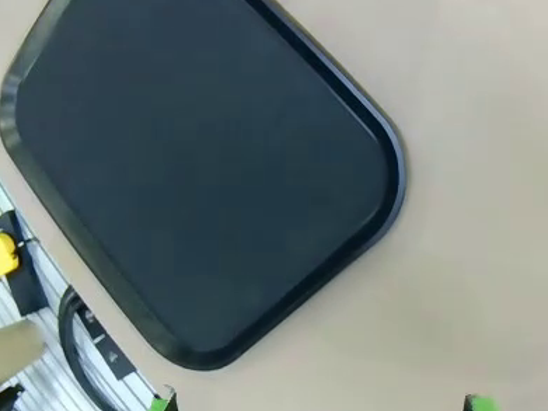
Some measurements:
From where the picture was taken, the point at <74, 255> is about 44 centimeters away.
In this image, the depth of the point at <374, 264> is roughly 34 centimeters.
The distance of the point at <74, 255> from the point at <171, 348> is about 13 centimeters.
